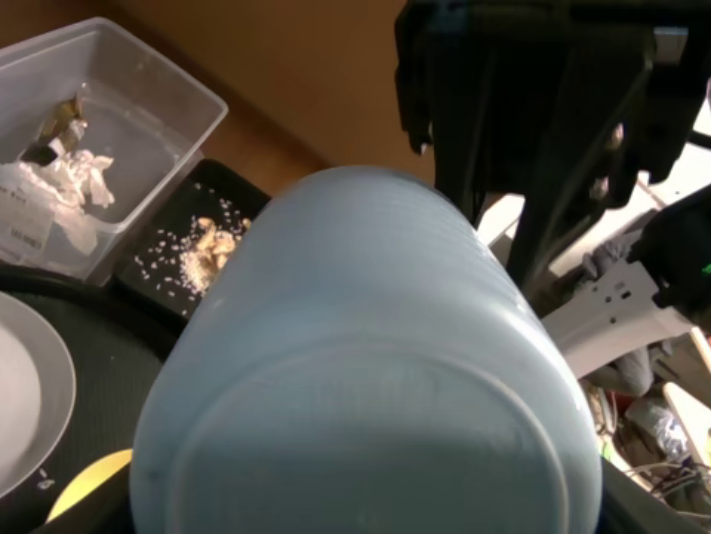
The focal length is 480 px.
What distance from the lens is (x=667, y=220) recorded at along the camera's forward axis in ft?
1.229

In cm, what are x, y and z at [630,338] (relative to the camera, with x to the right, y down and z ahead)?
(23.0, 6.0, 39.3)

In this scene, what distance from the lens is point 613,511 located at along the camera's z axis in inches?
2.62

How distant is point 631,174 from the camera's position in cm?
16.7

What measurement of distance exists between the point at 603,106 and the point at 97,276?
481 mm

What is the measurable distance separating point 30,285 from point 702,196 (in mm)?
572

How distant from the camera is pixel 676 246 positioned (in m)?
0.362

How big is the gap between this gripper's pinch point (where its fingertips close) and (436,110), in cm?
9.4

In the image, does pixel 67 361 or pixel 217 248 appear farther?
pixel 217 248

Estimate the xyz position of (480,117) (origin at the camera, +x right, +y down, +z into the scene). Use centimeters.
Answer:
(3.6, -4.3, 13.8)

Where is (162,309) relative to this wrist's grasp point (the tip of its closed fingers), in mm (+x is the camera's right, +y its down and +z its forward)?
(-191, 8, 381)

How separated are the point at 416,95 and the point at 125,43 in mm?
594

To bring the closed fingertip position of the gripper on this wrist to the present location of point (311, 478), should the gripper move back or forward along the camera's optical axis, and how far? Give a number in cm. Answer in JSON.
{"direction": "back", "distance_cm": 3.8}

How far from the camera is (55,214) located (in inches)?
16.01

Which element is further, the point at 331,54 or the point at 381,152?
the point at 381,152

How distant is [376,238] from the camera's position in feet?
0.253

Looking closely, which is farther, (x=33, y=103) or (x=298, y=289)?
(x=33, y=103)

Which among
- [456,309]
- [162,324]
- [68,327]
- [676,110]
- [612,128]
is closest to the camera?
[456,309]

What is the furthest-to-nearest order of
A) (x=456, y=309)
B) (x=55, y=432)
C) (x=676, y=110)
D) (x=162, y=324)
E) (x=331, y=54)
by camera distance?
(x=331, y=54) → (x=162, y=324) → (x=55, y=432) → (x=676, y=110) → (x=456, y=309)

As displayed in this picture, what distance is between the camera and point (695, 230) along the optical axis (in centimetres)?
35.5

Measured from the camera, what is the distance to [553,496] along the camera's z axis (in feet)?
0.188

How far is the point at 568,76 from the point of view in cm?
13.0

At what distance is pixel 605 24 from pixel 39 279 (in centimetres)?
47.4

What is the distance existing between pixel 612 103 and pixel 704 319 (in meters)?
0.309

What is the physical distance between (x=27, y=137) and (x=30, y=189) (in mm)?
199

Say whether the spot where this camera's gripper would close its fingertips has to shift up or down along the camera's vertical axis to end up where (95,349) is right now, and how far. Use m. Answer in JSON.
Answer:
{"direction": "down", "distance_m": 0.042}

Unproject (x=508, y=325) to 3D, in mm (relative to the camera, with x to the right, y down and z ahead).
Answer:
(20, 7, 61)
